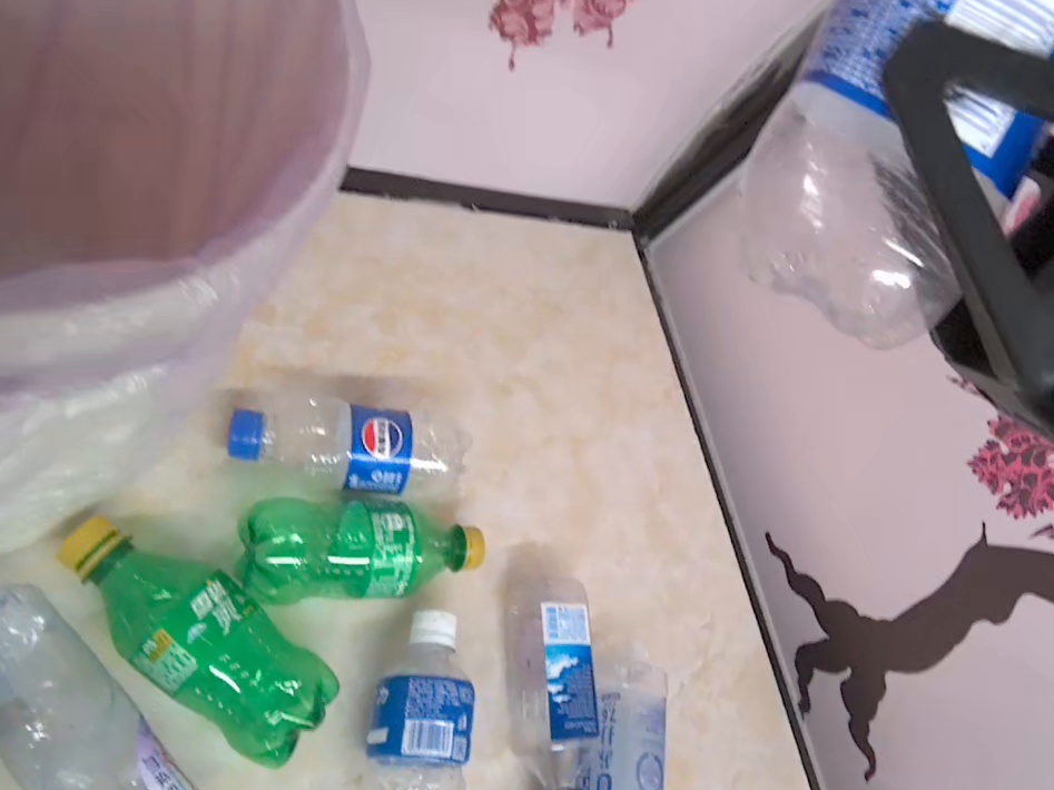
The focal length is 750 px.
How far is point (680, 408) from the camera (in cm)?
79.8
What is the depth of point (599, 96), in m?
0.714
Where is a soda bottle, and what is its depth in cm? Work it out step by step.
Pixel: (191, 632)
Endpoints: (71, 533), (311, 727)
Apparent size = √((311 - 71)² + (727 - 533)²) = 309 px
True size ≈ 15.9 cm
Depth = focal length × true size / apparent size = 750 × 15.9 / 309 = 38.6 cm
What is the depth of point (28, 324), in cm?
18.6
